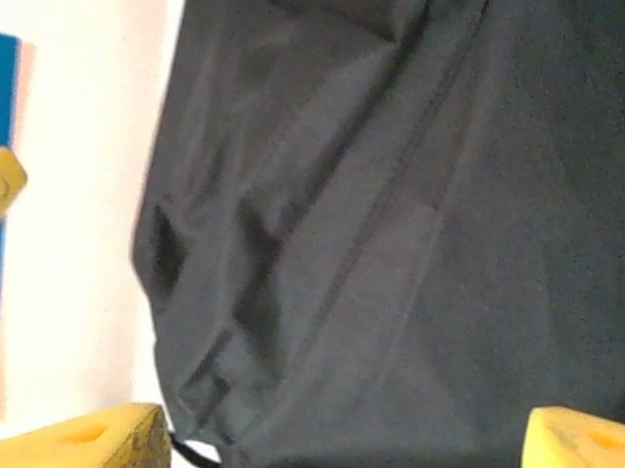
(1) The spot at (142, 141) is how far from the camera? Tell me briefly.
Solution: The range from the camera to the spot at (142, 141) is 73.4 cm.
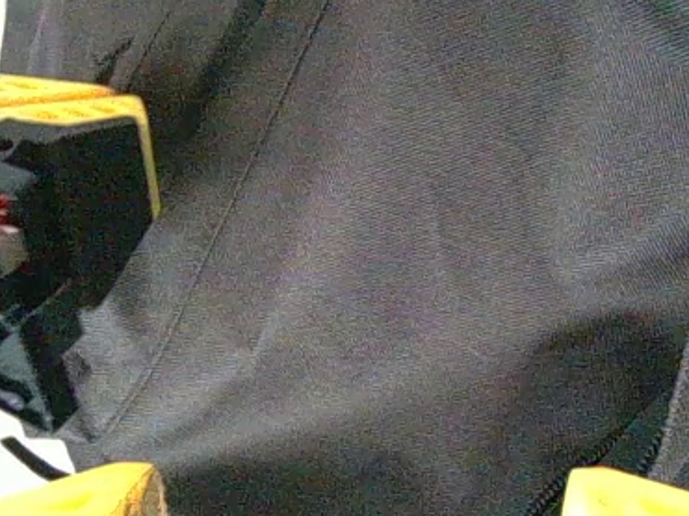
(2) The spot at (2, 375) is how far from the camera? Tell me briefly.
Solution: The range from the camera to the spot at (2, 375) is 18.5 cm.
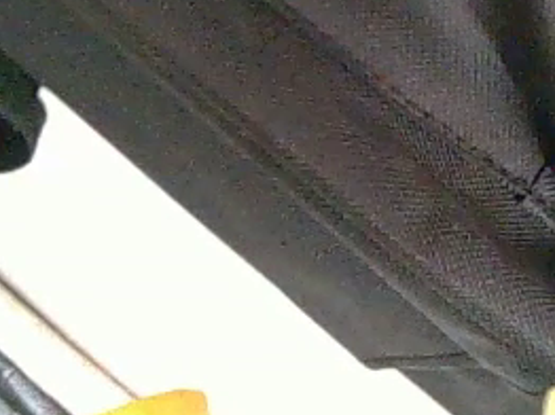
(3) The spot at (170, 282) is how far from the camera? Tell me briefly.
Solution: The range from the camera to the spot at (170, 282) is 26.6 cm.
